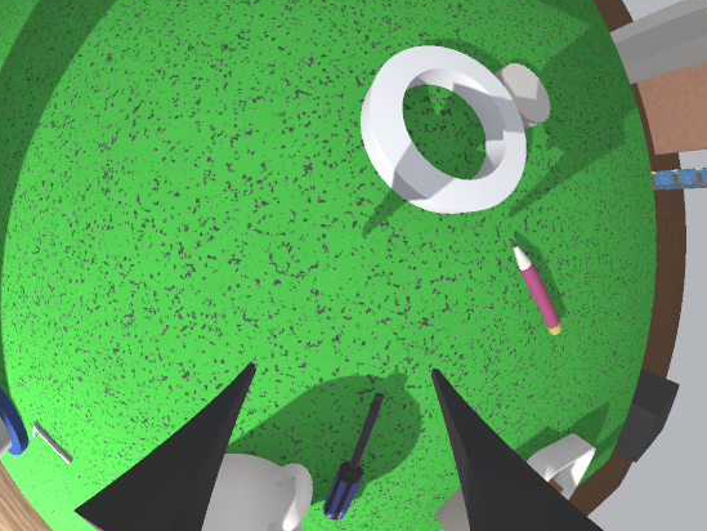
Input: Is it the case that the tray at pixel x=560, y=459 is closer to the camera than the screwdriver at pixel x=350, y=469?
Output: no
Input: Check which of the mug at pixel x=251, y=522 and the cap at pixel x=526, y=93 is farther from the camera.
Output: The cap lies farther out.
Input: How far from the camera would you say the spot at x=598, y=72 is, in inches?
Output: Estimated at 8.2 in.
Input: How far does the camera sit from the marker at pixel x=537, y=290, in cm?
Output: It's 19.1 cm away.
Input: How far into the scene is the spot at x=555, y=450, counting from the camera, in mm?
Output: Maybe 229 mm.
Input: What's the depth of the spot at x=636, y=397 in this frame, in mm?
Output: 709 mm, roughly.
